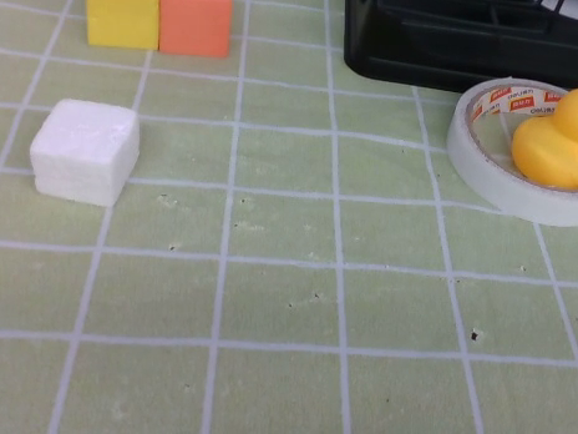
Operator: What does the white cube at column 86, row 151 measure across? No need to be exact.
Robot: 45 mm.
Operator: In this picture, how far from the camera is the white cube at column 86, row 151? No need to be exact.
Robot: 321 mm.
